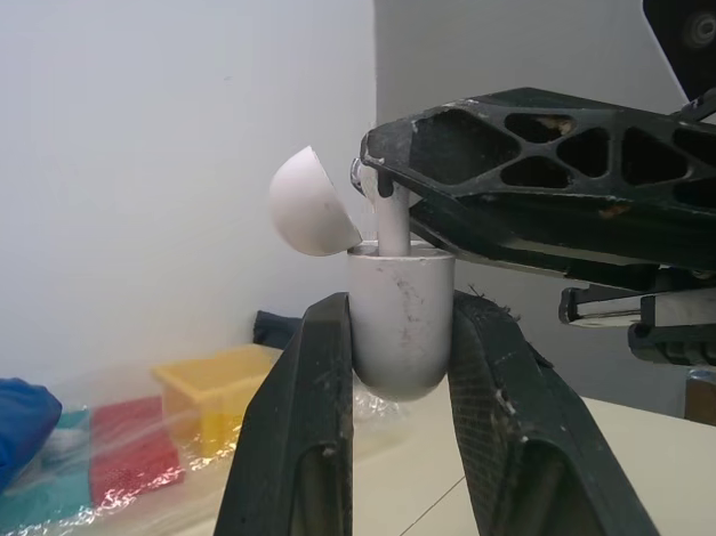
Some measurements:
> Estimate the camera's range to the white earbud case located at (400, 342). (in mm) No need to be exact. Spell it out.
Eighty millimetres
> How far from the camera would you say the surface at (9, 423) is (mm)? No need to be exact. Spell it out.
Three hundred sixty-three millimetres
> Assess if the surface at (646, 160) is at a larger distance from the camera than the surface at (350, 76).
No
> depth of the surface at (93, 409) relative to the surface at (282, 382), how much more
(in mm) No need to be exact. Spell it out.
Four hundred forty-three millimetres
